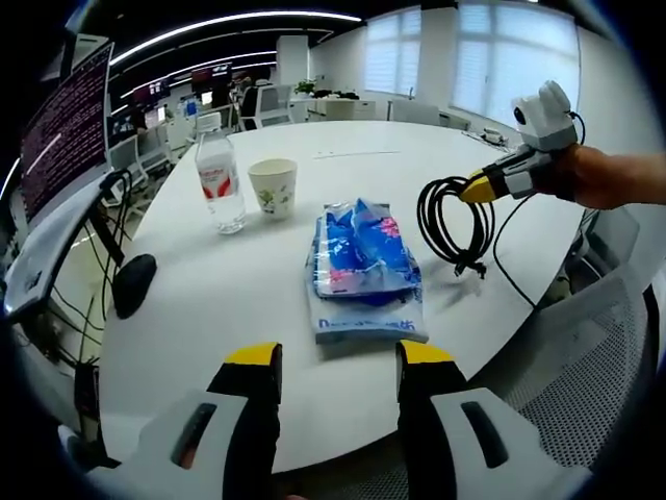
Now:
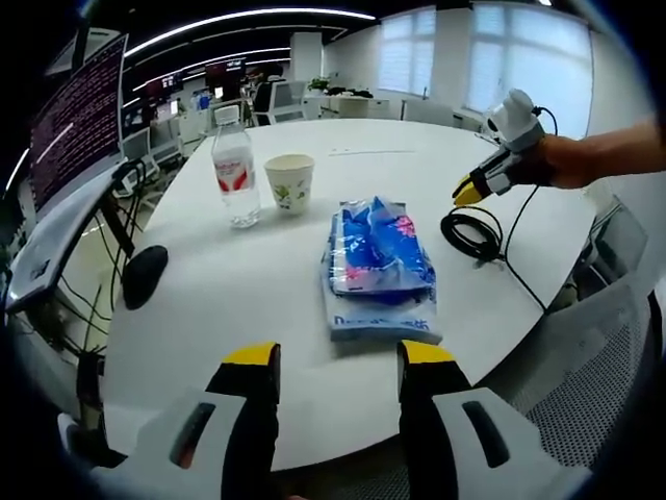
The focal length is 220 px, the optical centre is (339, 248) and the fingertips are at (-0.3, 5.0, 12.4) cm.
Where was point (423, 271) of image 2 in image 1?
[407, 271]
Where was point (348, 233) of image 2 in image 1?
[331, 236]
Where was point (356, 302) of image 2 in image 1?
[341, 305]
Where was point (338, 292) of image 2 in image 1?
[323, 295]
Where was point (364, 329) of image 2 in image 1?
[349, 332]
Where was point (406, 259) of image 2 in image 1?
[390, 260]
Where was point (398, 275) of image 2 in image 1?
[381, 276]
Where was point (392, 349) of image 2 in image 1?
[389, 349]
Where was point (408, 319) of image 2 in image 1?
[393, 320]
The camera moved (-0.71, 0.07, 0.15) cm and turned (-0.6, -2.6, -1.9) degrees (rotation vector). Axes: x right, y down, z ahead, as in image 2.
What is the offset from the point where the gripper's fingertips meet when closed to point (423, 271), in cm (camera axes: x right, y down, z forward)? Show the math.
Match in image 1: (407, 271)
Lens distortion: small
With the camera's turn undone = (407, 271) rotated by (0.6, 2.6, 1.9) degrees = (417, 271)
Shift in x = 417 - 423 = -6 px, too small to triangulate
Depth by eye ≈ 22.5 cm
Right of the camera ≈ 9.0 cm
Down from the camera ≈ 2.5 cm
From the fingertips = (right, down, depth) - fingertips = (9.0, 2.5, 22.5) - (-0.3, 5.0, 12.4) = (9.3, -2.5, 10.1) cm
Between the fingers? no
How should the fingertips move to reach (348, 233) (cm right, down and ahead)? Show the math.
Match in image 1: (331, 236)
Lens distortion: small
With the camera's turn undone = (331, 236) rotated by (0.6, 2.6, 1.9) degrees = (341, 234)
Shift in x = 341 - 348 = -7 px, too small to triangulate
Depth by eye ≈ 26.0 cm
Right of the camera = (x - centre x) * depth / focal length = (348 - 339) * 26.0 / 220 = 1.1 cm
Down from the camera = (y - centre y) * depth / focal length = (233 - 248) * 26.0 / 220 = -1.8 cm
From the fingertips = (right, down, depth) - fingertips = (1.1, -1.8, 26.0) - (-0.3, 5.0, 12.4) = (1.4, -6.8, 13.6) cm
Between the fingers? no
